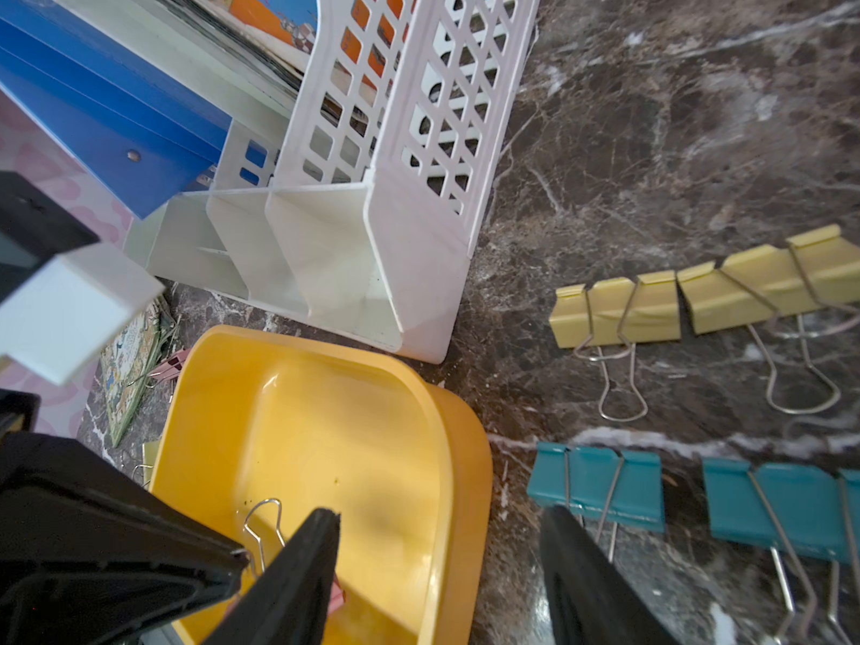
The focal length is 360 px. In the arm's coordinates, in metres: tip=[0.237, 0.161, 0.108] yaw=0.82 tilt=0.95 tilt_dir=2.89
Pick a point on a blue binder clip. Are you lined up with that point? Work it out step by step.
Blue binder clip: at (852, 520)
Spot straight below the gripper: (536, 501)
Error right in the image ≈ 0.097 m
Error up in the image ≈ 0.000 m
Image right, in the arm's axes = (cos(yaw), sin(yaw)) = (cos(0.82), sin(0.82)) = (0.682, 0.731)
Image up, in the arm's axes = (-sin(yaw), cos(yaw)) = (-0.731, 0.682)
Move = error right × image right + error up × image up = 0.097 × (0.682, 0.731) + 0.000 × (-0.731, 0.682) = (0.066, 0.071) m
New position = tip + move = (0.237, 0.161) + (0.066, 0.071) = (0.303, 0.232) m
Distance to move = √(0.066² + 0.071²) = 0.097 m
Lined up (within 0.02 m)? 0.097 ≥ 0.02, so no
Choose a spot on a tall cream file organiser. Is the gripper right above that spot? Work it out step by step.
Tall cream file organiser: at (342, 249)
Spot straight below the gripper: (536, 501)
Error right in the image ≈ -0.114 m
Error up in the image ≈ 0.140 m
Image right, in the arm's axes = (cos(yaw), sin(yaw)) = (cos(0.82), sin(0.82)) = (0.682, 0.731)
Image up, in the arm's axes = (-sin(yaw), cos(yaw)) = (-0.731, 0.682)
Move = error right × image right + error up × image up = -0.114 × (0.682, 0.731) + 0.140 × (-0.731, 0.682) = (-0.180, 0.012) m
New position = tip + move = (0.237, 0.161) + (-0.180, 0.012) = (0.057, 0.173) m
Distance to move = √((-0.180)² + 0.012²) = 0.180 m
Lined up (within 0.02 m)? 0.180 ≥ 0.02, so no
